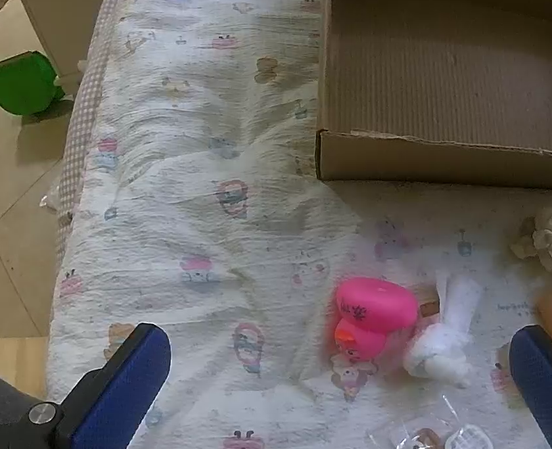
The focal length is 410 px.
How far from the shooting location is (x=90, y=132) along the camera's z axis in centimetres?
33.6

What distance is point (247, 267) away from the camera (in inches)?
9.60

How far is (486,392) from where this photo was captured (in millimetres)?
193

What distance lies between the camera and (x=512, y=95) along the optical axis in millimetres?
279

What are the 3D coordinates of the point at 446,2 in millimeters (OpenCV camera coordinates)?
(145, -198, 296)

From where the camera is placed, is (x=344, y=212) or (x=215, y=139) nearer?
(x=344, y=212)

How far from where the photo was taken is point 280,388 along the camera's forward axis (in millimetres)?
213

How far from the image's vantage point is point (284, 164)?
11.07 inches

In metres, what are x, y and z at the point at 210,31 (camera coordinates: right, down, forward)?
(-0.066, -0.177, 0.344)

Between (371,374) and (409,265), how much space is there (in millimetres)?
71

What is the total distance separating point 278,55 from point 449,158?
0.19m

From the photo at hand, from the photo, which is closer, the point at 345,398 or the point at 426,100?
the point at 345,398

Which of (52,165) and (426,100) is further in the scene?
(52,165)

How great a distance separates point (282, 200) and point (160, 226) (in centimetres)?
8.1

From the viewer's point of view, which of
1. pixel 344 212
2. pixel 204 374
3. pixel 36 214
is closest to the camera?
pixel 204 374

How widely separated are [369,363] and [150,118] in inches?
9.30

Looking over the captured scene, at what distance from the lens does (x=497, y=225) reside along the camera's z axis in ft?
0.80

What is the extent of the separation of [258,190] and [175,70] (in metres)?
0.14

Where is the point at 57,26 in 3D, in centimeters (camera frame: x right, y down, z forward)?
(-51.9, -43.5, 75.0)

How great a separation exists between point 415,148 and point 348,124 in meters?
0.10

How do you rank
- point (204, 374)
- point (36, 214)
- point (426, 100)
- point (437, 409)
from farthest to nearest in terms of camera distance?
1. point (36, 214)
2. point (426, 100)
3. point (204, 374)
4. point (437, 409)

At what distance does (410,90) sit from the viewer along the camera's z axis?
288mm

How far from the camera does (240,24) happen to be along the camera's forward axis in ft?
1.15
